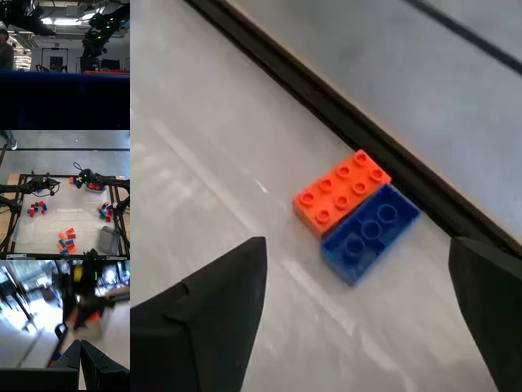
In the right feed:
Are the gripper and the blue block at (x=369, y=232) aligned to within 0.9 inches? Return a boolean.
False
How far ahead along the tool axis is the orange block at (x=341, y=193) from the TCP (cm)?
Approximately 13.4 centimeters
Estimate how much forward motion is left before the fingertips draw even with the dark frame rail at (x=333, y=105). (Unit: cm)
Approximately 20.4 centimeters
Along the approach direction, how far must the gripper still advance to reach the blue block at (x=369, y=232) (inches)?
Approximately 4.6 inches
